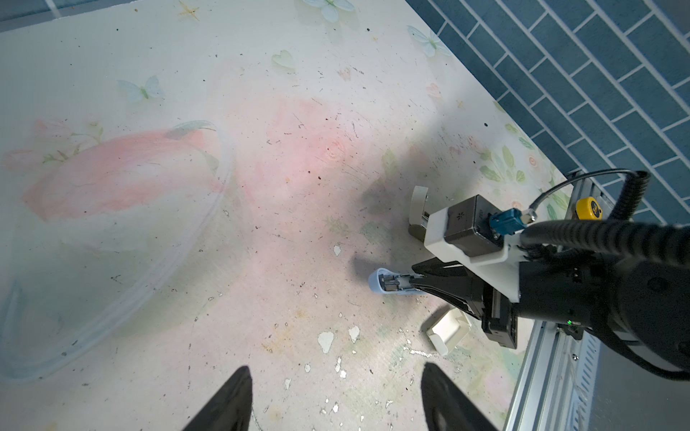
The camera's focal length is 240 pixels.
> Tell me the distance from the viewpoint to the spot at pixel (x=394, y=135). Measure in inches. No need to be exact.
16in
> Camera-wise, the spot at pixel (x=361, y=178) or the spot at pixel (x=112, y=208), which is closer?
The spot at pixel (x=112, y=208)
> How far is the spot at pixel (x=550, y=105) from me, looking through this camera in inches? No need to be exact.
22in
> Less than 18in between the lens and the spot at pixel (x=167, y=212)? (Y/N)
Y
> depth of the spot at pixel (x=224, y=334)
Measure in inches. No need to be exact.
9in
